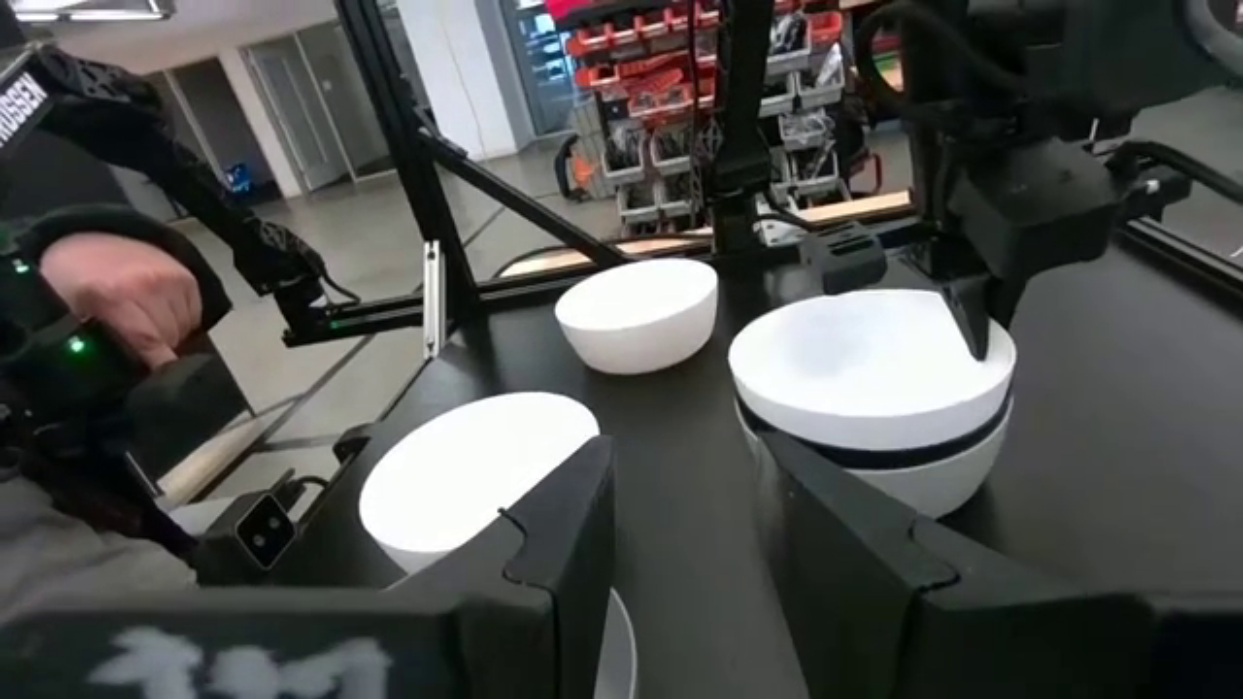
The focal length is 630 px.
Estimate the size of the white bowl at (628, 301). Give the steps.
Actual span ≈ 14.9 cm
Edges: (556, 317), (715, 317)
Span in pixels = 715 - 556 = 159 px
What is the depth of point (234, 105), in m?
4.743
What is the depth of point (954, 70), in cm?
28.4
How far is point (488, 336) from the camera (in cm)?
74.9
